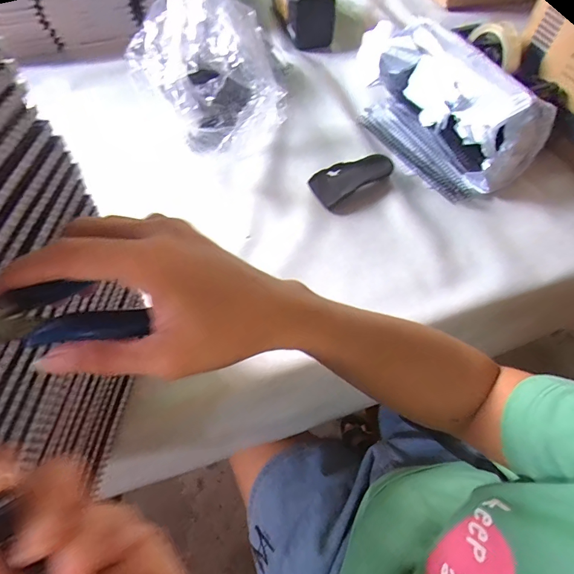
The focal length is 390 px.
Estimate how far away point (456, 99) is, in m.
0.511
